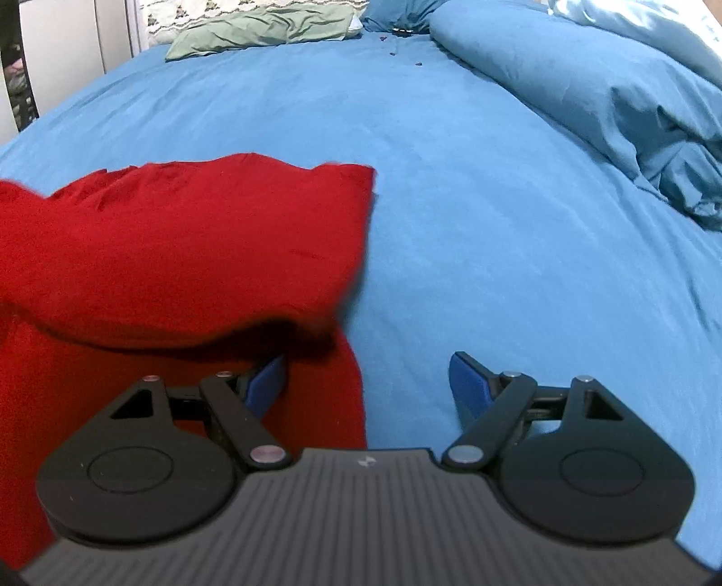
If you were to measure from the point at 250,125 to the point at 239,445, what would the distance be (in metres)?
0.372

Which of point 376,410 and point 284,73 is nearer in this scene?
point 376,410

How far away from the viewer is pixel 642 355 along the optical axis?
5.59 inches

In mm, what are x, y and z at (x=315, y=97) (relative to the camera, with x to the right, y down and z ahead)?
(-70, -265, 420)

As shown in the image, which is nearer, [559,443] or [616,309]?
[559,443]

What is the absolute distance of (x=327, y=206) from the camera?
0.671 feet

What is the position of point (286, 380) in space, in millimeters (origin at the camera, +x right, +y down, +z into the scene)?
(-31, 38, 126)

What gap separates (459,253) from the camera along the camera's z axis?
0.196 meters

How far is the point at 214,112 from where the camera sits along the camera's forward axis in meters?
0.383

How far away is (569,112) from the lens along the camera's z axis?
1.055 ft

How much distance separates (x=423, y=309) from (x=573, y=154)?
28.9 centimetres

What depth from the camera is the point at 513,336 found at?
0.155 metres

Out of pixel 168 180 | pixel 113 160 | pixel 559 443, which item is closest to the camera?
pixel 559 443

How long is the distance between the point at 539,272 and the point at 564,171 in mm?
162

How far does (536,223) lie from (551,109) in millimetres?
267

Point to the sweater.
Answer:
[181, 253]

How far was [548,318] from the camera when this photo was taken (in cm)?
16.2

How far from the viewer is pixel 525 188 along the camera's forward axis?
0.820 ft
